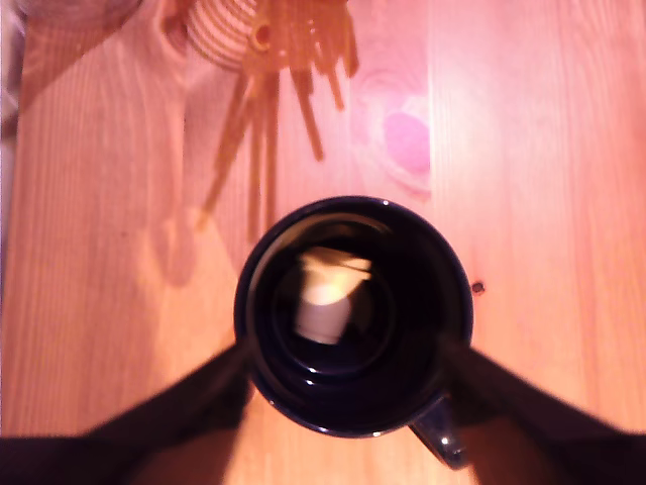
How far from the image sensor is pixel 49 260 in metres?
0.245

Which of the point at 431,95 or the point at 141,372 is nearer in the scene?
the point at 141,372

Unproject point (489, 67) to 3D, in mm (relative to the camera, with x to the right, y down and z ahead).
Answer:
(99, -109, 279)

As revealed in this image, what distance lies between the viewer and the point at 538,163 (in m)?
0.273

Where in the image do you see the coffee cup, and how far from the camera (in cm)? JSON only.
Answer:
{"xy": [353, 314], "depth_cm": 22.0}

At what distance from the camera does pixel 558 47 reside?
284 millimetres

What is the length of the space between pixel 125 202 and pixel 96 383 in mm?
97

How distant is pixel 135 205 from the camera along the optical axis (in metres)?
0.252

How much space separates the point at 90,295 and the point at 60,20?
16.0 cm

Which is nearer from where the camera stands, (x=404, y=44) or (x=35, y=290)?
(x=35, y=290)

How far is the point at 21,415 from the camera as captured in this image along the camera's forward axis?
23.3 centimetres

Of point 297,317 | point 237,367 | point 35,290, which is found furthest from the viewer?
point 35,290

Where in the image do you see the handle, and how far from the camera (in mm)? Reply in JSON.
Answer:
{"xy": [444, 441], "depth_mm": 167}

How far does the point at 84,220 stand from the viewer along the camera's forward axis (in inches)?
9.79

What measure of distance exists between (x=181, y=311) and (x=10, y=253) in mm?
95

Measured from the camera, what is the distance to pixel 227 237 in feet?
0.830

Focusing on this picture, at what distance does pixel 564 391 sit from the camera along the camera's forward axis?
25.5 cm

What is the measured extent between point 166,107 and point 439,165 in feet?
0.528

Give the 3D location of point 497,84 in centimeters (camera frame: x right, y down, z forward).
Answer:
(10.4, -9.8, 27.8)
